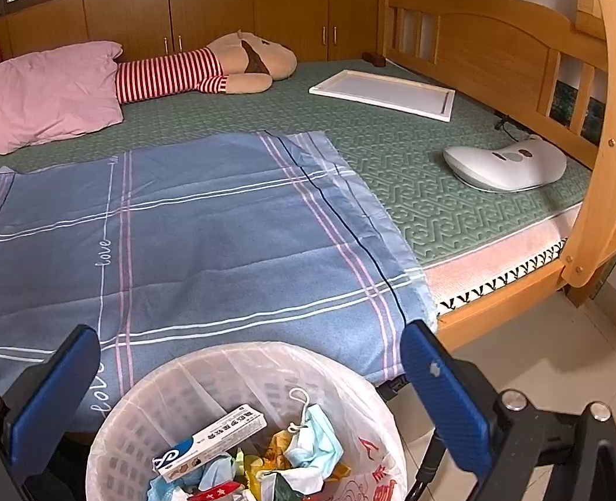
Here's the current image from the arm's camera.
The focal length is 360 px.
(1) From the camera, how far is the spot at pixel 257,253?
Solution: 0.546 metres.
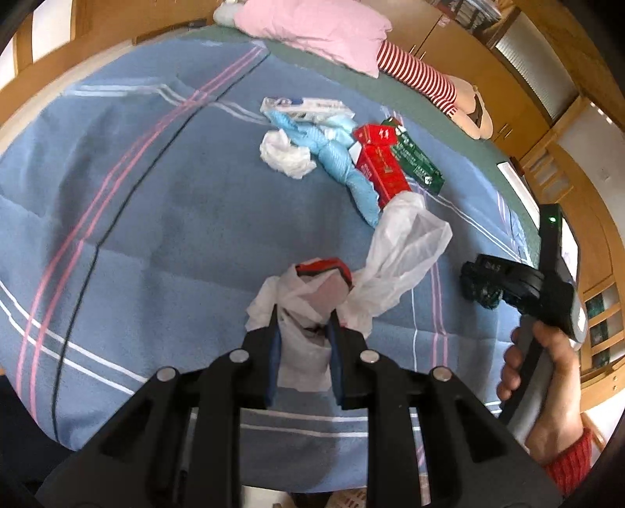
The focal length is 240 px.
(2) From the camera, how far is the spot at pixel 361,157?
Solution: 0.258 metres.
